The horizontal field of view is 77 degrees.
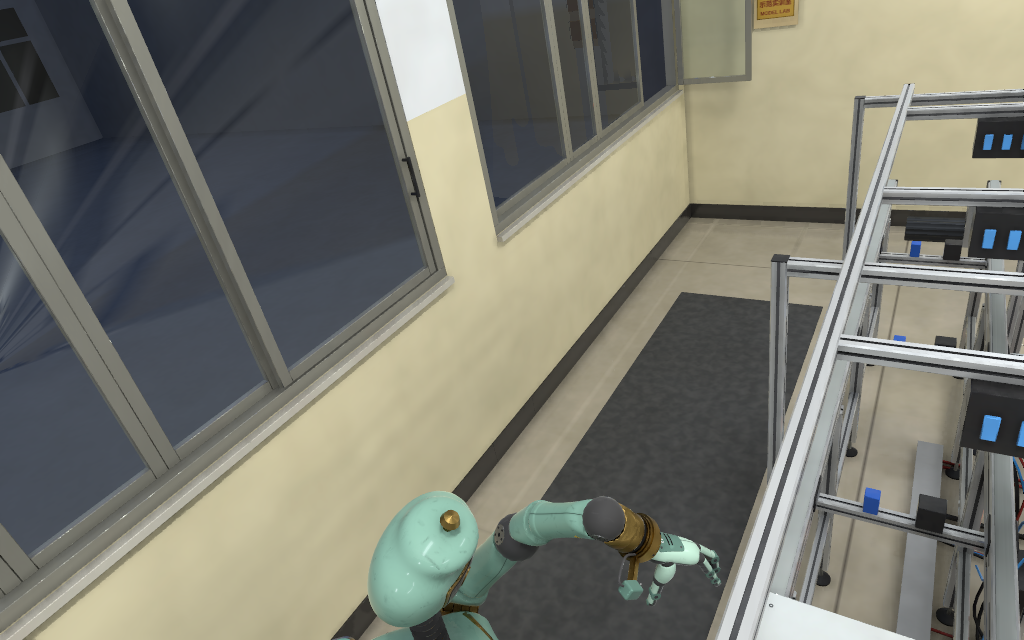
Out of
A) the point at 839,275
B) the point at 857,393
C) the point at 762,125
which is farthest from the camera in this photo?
the point at 762,125

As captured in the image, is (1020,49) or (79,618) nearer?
(79,618)

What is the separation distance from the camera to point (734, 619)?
0.616 meters

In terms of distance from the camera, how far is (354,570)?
220.6cm

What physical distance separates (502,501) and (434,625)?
1874mm

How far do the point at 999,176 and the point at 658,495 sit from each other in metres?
2.911

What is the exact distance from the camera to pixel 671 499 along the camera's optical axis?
2.530m

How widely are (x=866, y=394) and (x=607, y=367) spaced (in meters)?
1.189

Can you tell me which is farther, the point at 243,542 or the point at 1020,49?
the point at 1020,49

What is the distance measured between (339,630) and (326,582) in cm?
20.5

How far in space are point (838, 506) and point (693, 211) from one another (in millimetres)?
3569

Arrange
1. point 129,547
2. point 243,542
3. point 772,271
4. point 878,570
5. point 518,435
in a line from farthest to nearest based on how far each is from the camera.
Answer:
point 518,435 → point 878,570 → point 243,542 → point 129,547 → point 772,271

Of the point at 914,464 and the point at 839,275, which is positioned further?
the point at 914,464

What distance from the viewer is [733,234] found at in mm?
4428

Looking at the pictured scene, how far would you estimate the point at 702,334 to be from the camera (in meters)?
3.460

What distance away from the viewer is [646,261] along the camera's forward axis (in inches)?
162.95

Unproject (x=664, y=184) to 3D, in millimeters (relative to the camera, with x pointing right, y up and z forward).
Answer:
(1008, 895, 4265)

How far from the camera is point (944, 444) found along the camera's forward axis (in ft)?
8.267

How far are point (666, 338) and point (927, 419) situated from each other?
1.249m

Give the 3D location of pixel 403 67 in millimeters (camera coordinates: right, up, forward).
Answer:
(-354, 823, 2103)

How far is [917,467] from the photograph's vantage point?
2.394 metres

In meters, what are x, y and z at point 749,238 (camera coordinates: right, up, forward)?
(1.594, 0.547, 4.332)

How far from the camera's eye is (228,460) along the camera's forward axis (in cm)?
170.0
